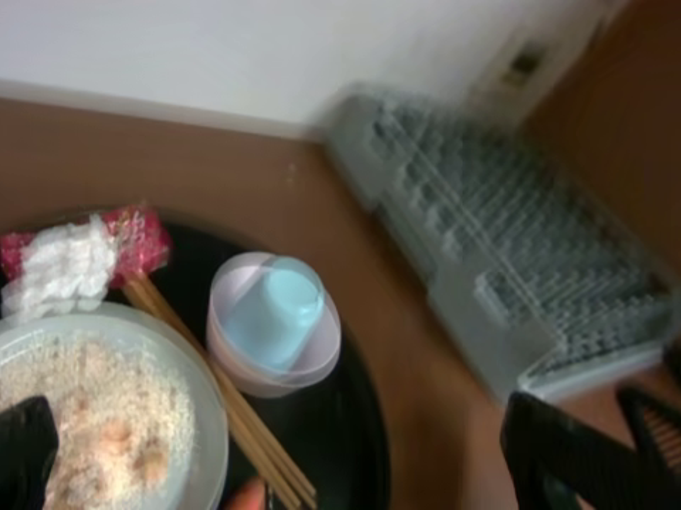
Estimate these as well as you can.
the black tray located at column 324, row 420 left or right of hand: right
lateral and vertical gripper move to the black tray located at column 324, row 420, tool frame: right 3.7 centimeters, down 23.5 centimeters
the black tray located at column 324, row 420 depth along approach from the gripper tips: 22.8 centimeters
